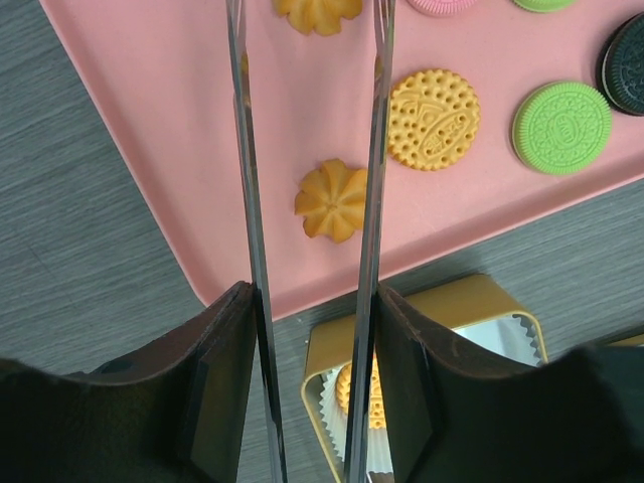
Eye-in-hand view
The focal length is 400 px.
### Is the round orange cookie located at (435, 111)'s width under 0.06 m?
Yes.

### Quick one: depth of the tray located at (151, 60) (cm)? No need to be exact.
20 cm.

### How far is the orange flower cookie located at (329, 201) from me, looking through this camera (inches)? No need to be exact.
8 in.

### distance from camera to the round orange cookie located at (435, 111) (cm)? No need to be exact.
19 cm.

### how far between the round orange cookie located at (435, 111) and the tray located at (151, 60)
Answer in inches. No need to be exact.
6 in.

